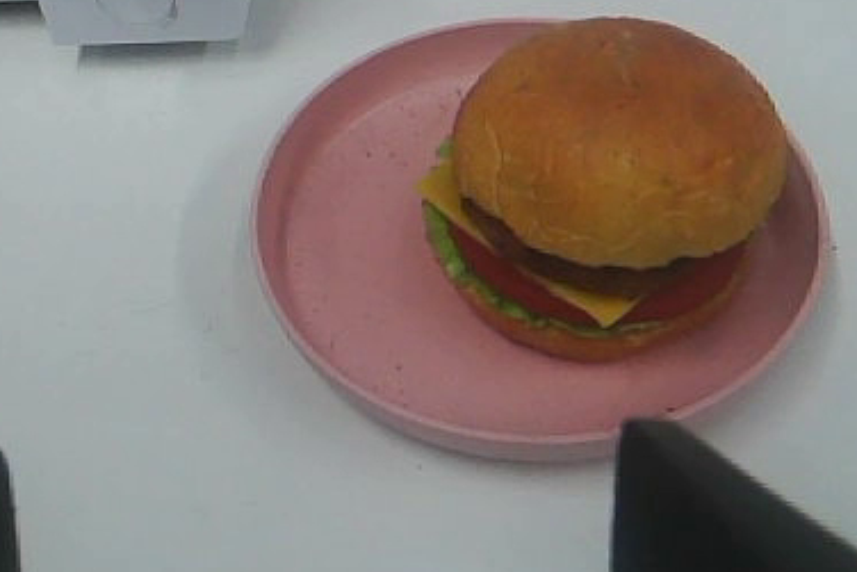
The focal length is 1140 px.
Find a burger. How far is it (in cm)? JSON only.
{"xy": [600, 190], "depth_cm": 35.2}
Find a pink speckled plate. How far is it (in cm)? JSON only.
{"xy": [356, 290], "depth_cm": 44.0}
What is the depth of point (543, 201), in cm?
36.2
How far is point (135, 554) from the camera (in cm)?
38.3
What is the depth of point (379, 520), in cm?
38.3
